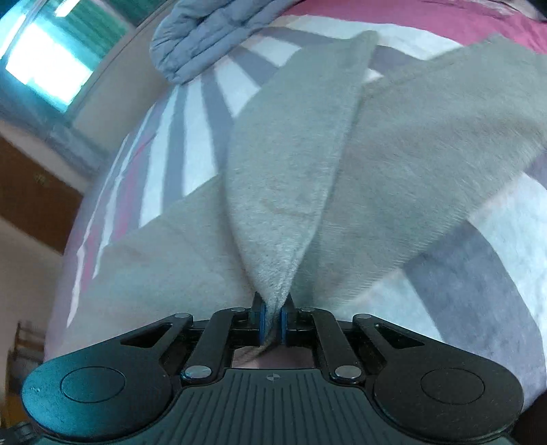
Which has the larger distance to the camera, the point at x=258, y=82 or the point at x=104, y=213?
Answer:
point at x=104, y=213
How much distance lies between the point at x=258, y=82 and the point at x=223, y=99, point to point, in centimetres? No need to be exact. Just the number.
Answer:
9
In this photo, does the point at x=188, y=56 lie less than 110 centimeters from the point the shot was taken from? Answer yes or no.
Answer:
yes
